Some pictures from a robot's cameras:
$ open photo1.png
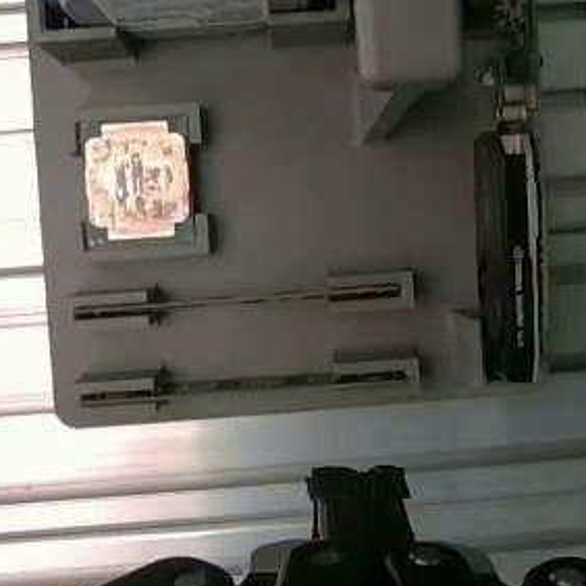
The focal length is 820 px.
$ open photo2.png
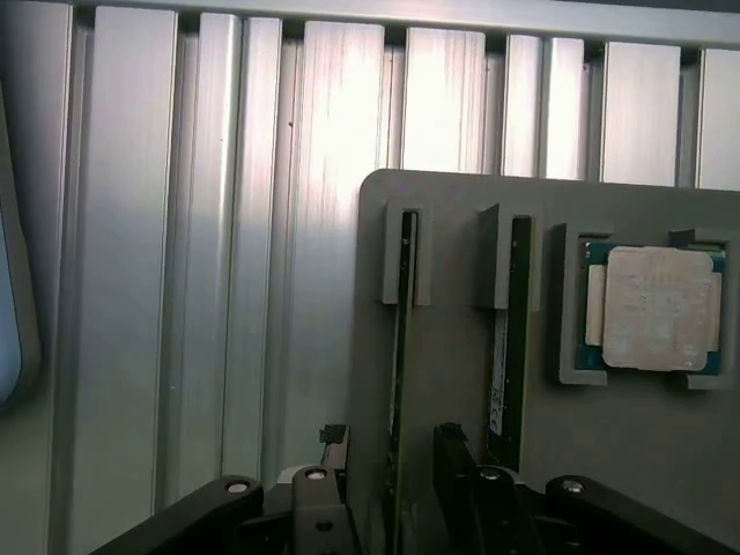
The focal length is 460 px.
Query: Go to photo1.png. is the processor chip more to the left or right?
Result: Left.
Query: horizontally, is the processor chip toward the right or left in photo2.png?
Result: Right.
